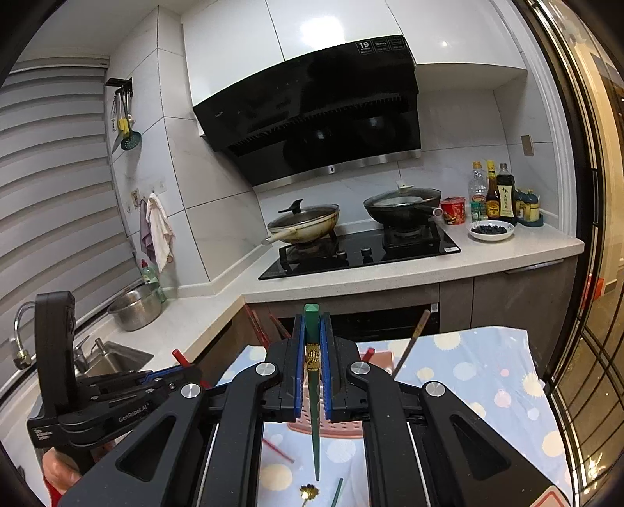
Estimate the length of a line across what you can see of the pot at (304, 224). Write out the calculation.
Physical span ≈ 28.0 cm
Edges: (271, 221), (337, 221)
Span in pixels = 337 - 271 = 66 px
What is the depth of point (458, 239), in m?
0.800
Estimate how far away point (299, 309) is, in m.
0.820
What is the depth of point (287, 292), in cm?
79.7
